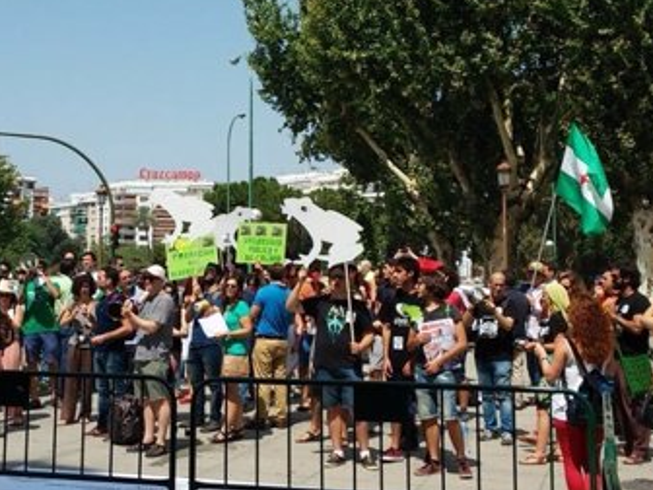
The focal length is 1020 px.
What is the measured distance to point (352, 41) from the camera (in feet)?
101

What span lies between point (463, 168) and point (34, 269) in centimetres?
2384

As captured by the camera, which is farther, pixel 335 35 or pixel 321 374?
pixel 335 35

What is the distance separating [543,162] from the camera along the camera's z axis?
31.9 meters

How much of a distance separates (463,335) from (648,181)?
2067cm

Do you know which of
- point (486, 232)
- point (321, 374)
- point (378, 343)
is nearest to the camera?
point (321, 374)

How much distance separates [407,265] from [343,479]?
8.95 ft

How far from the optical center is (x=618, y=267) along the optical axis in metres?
11.3

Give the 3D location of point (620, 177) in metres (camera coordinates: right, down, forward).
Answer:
(7.94, -1.82, 28.54)

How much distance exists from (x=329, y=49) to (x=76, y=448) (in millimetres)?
23036

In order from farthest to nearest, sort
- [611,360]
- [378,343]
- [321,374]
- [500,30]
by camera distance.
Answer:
1. [500,30]
2. [378,343]
3. [321,374]
4. [611,360]

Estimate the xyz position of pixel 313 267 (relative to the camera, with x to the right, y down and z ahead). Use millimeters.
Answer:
(-156, 267, 12217)

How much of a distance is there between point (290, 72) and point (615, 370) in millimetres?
30562

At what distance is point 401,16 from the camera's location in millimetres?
30055

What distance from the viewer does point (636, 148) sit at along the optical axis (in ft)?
91.6

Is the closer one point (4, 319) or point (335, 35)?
point (4, 319)

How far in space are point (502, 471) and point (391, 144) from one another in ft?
95.9

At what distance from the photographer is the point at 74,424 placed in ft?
37.8

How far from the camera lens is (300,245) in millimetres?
67999

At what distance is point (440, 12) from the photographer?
97.8 ft

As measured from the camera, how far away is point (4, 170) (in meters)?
71.1

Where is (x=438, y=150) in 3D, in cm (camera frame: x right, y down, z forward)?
(360, -306, 3359)
